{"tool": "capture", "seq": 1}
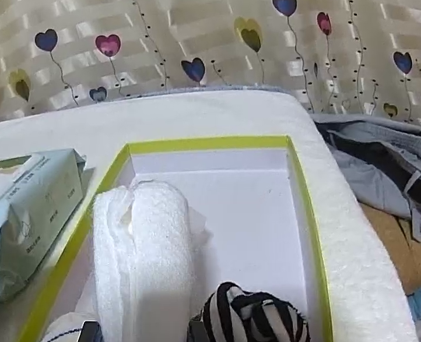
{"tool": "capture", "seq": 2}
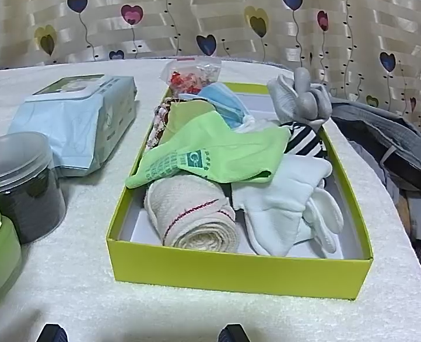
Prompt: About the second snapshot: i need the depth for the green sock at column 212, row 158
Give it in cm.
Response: approx. 22.2 centimeters

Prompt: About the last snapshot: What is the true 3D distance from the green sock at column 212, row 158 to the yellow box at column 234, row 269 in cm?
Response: approx. 7.0 centimeters

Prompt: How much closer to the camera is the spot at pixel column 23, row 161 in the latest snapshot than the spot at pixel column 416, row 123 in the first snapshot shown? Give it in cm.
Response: 52.0 centimeters

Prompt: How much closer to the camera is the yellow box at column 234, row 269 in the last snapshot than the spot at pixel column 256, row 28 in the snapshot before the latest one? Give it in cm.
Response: 48.6 centimeters

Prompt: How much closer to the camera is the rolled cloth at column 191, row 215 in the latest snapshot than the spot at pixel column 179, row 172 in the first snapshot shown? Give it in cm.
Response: 15.1 centimeters

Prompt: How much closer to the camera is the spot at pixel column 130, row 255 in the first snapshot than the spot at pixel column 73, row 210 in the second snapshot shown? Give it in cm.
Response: 14.0 centimeters

